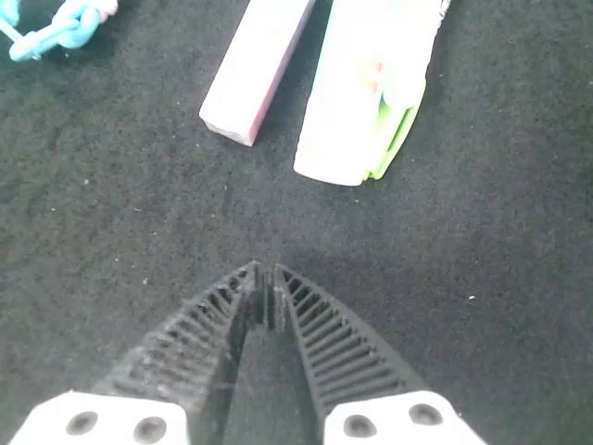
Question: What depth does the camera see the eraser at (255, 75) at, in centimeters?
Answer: 13.9 centimeters

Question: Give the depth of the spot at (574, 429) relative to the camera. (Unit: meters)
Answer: 0.138 meters

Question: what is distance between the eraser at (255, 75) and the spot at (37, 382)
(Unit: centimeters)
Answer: 12.9 centimeters

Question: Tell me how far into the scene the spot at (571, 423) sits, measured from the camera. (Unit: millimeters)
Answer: 138 millimeters

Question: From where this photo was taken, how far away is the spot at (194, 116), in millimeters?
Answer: 151 millimeters

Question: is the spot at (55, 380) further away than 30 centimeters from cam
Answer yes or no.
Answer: no

